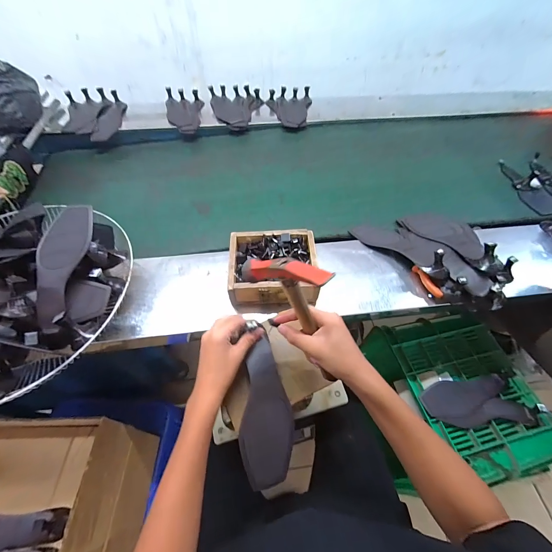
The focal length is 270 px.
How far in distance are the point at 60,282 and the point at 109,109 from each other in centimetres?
86.3

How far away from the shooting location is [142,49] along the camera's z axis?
1.555 metres

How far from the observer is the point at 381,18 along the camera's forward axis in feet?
5.649

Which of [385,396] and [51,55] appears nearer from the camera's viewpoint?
[385,396]

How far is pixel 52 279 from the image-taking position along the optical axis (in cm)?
45.6

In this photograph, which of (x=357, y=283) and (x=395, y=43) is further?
(x=395, y=43)

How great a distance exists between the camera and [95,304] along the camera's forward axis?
472 millimetres

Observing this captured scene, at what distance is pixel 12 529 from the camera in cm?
52.1

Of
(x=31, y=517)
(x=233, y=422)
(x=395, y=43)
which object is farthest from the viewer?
(x=395, y=43)

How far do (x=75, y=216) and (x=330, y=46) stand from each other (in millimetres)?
2111

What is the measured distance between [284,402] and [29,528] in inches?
21.58

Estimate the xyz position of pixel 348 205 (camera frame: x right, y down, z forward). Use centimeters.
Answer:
(20.7, -19.8, 77.6)

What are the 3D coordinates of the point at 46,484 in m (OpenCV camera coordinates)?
(-0.482, 0.439, 0.584)

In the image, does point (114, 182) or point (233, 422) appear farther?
point (114, 182)

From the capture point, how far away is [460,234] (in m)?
0.623

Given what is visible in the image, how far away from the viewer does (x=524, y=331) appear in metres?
0.696

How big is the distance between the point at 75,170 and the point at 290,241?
0.780 metres

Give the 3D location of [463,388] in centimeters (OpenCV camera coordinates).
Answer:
(47.1, 28.2, 69.0)

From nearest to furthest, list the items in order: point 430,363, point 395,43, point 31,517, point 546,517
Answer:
point 31,517 → point 430,363 → point 546,517 → point 395,43

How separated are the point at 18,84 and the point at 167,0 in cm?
101.0

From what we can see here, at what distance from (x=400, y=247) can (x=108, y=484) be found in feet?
2.699

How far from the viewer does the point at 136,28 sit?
1.507m

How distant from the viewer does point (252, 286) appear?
1.711 ft
